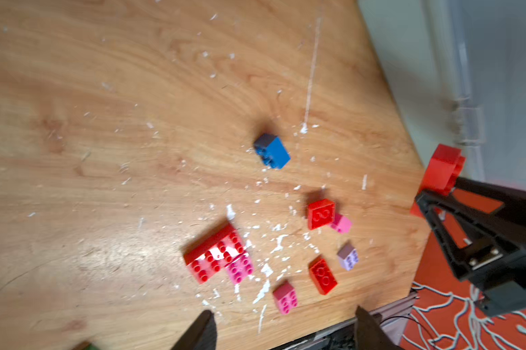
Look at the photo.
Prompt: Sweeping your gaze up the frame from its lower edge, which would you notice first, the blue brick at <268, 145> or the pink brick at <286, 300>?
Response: the pink brick

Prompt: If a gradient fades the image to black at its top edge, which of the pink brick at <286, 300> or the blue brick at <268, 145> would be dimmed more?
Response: the blue brick

